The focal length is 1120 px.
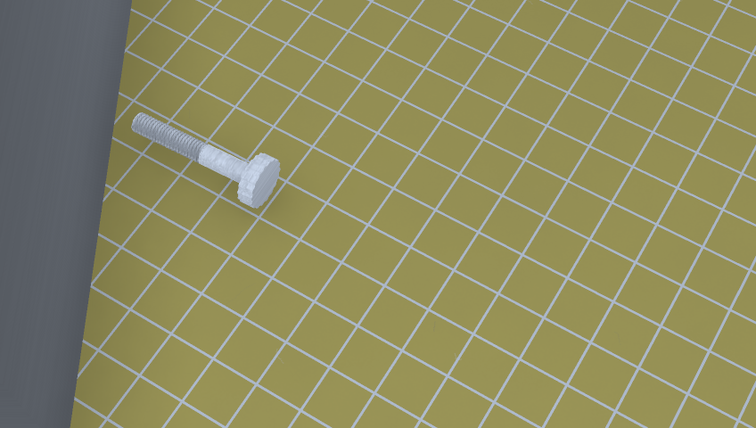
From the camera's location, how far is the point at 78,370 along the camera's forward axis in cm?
37.5

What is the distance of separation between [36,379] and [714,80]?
26.8 centimetres

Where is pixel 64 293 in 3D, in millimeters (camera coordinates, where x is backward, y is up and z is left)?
(-360, -26, 101)

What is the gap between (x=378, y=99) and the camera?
0.427m

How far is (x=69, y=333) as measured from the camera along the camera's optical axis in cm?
36.5

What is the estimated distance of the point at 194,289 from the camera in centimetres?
38.9

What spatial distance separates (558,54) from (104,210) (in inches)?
7.16

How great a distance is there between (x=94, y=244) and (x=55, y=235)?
45 millimetres

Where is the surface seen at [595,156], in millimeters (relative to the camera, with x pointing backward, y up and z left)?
(-412, 21, -80)

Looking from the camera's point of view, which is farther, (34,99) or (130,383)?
(130,383)

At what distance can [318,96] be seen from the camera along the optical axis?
1.404 ft

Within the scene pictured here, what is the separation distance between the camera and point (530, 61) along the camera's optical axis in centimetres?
43.4

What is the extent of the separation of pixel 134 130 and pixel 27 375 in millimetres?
117

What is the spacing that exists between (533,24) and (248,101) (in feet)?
0.382

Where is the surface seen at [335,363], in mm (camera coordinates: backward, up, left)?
(-374, -50, 14)

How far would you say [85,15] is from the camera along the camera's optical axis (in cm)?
38.5

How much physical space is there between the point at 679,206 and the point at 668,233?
0.48 inches

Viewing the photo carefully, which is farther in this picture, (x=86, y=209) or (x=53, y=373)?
(x=86, y=209)

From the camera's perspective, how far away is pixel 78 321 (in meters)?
0.375

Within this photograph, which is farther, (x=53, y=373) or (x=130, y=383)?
(x=130, y=383)

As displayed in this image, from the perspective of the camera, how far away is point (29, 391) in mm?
326
